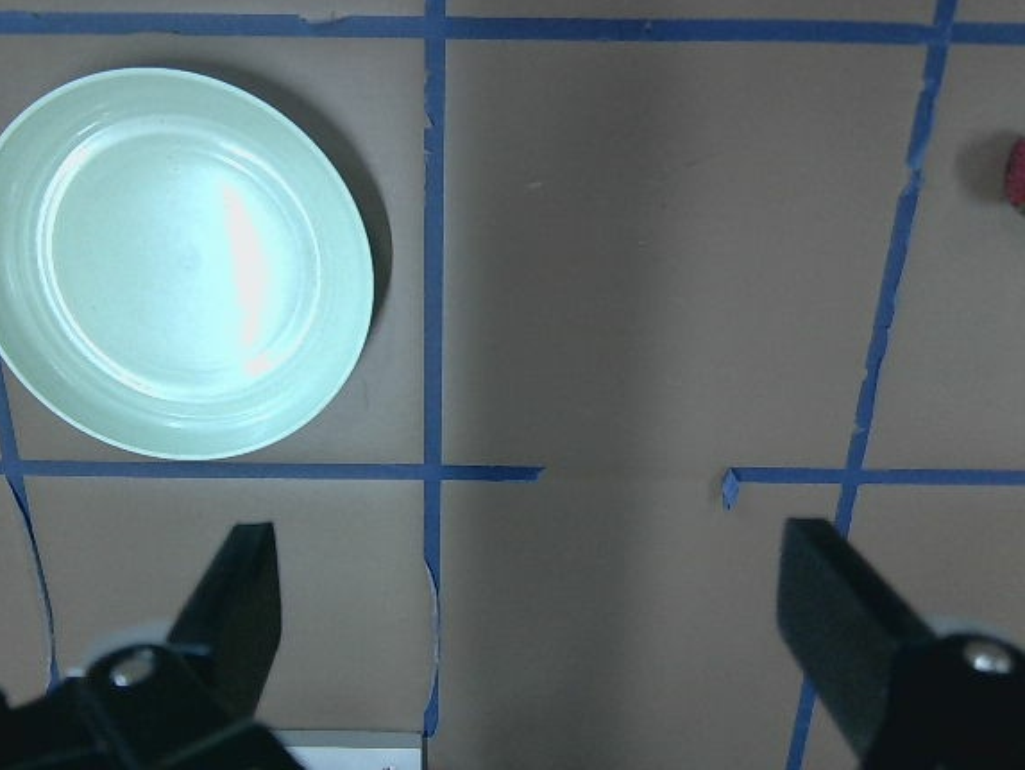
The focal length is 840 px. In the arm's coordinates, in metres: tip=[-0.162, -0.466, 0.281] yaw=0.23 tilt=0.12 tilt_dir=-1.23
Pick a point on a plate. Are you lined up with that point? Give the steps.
Plate: at (172, 267)
Where the gripper would land: (491, 235)
Gap right in the picture ~ -0.163 m
Gap up in the picture ~ -0.011 m
Picture right, in the arm's axes = (cos(yaw), sin(yaw)) = (cos(0.23), sin(0.23)) = (0.974, 0.228)
Picture up, in the arm's axes = (-sin(yaw), cos(yaw)) = (-0.228, 0.974)
Move = gap right * picture right + gap up * picture up = -0.163 * (0.974, 0.228) + (-0.011) * (-0.228, 0.974) = (-0.156, -0.048) m
Target = tip + move = (-0.162, -0.466) + (-0.156, -0.048) = (-0.318, -0.514) m
Length of the move = sqrt((-0.156)**2 + (-0.048)**2) = 0.163 m
Lined up (within 0.02 m)? 0.163 >= 0.02, so no
